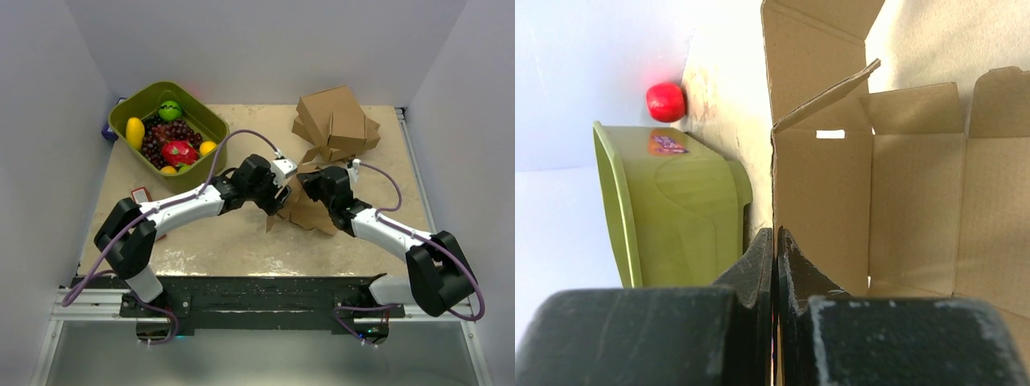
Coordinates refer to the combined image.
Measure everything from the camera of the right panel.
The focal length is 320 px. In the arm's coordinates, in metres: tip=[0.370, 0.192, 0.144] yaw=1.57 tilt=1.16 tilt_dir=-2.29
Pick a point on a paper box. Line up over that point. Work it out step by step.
Paper box: at (901, 201)
Going straight down, the gripper lands at: (928, 205)
Error right in the picture ~ -0.018 m
Error up in the picture ~ 0.000 m
Picture right, in the arm's axes = (cos(yaw), sin(yaw)) = (cos(1.57), sin(1.57)) = (0.001, 1.000)
Picture up, in the arm's axes = (-sin(yaw), cos(yaw)) = (-1.000, 0.001)
Move = error right * picture right + error up * picture up = -0.018 * (0.001, 1.000) + 0.000 * (-1.000, 0.001) = (0.000, -0.018) m
Goal = tip + move = (0.370, 0.192) + (0.000, -0.018) = (0.370, 0.174) m
Distance to move = sqrt(0.000**2 + (-0.018)**2) = 0.018 m
Lined up already (within 0.02 m)? 0.018 < 0.02, so yes
